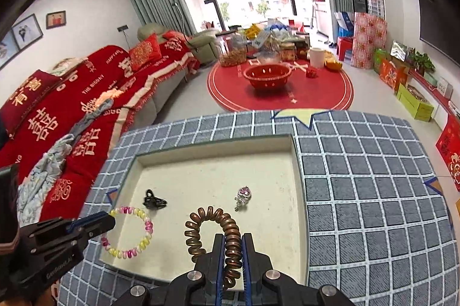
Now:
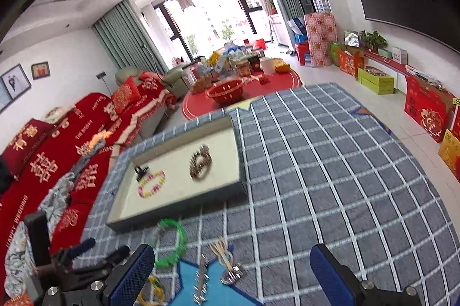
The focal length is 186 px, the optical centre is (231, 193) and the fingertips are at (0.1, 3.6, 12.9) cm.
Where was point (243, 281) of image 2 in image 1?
out of view
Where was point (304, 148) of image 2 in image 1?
[378, 230]
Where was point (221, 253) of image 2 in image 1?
out of view
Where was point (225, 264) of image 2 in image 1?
out of view
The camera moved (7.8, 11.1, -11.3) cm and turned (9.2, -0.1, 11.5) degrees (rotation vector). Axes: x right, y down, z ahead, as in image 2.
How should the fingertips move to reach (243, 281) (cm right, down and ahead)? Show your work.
Same point in image 1: out of view, so can't triangulate
Depth by eye: about 19.7 cm
Right of the camera: about 1.4 cm
Down from the camera: about 10.1 cm
From the fingertips = (right, down, depth) - fingertips = (1.4, 10.1, 19.7) - (0.1, 3.6, 12.9) = (1.3, 6.5, 6.8) cm
Would the fingertips close on that exact spot? no
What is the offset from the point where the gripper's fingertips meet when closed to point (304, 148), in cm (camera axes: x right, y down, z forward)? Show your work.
Same point in image 1: (378, 230)
Lens distortion: too large to triangulate
Depth by eye: about 28.7 cm
Right of the camera: about 12.1 cm
Down from the camera: about -7.6 cm
From the fingertips = (right, down, depth) - fingertips = (12.1, -7.6, 28.7) - (0.1, 3.6, 12.9) = (12.0, -11.2, 15.8) cm
Would the fingertips close on that exact spot? no
